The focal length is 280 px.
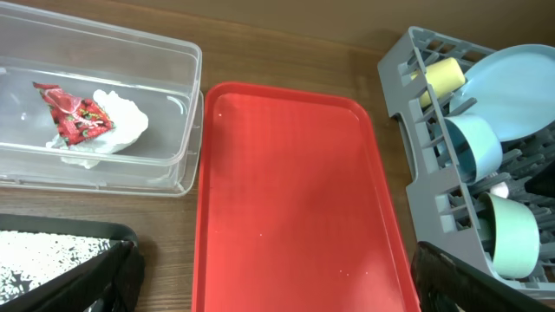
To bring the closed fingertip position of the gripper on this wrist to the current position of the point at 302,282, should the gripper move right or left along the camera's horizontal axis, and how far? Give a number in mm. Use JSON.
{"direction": "right", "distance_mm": 34}

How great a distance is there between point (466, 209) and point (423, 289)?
361mm

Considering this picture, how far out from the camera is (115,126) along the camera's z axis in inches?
13.91

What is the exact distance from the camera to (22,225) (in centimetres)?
30.3

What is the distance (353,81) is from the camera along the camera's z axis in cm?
59.1

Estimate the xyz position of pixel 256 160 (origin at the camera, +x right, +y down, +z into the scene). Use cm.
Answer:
(-3.2, 0.6, 43.1)

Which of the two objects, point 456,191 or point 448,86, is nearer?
point 456,191

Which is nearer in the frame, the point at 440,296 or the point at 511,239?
the point at 440,296

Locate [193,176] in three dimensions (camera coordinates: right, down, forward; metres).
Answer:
(-0.115, 0.027, 0.389)

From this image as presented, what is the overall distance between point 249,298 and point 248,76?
367 millimetres

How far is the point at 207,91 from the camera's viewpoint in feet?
1.56

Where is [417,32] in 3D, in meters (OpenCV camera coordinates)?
(0.284, -0.251, 0.561)

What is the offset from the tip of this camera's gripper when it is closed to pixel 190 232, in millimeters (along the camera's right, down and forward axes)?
(-109, 63, 261)

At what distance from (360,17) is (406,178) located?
1.146ft

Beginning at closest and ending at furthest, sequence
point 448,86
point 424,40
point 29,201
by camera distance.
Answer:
1. point 29,201
2. point 448,86
3. point 424,40

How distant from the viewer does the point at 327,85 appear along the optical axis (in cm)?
56.3

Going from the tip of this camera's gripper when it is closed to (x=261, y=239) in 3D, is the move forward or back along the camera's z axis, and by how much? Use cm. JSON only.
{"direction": "forward", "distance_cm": 28.1}

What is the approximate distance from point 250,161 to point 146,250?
0.18m

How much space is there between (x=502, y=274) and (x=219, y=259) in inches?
13.83

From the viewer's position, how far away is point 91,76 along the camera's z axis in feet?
1.39

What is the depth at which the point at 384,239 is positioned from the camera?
16.73 inches

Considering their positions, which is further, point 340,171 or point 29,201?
point 340,171

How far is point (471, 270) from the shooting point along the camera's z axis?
0.07 m

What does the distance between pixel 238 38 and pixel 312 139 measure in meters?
0.26

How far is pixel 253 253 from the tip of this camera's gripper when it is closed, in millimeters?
286

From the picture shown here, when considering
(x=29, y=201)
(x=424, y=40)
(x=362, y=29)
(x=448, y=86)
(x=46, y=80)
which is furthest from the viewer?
(x=362, y=29)

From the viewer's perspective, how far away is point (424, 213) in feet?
1.44
